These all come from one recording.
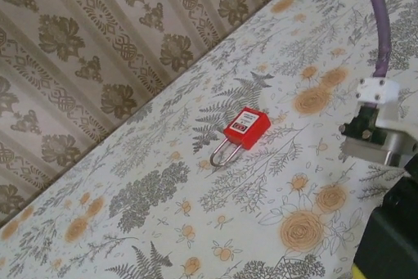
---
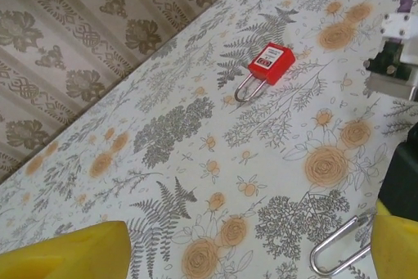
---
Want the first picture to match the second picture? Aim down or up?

Down

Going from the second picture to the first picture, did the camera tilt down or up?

Up

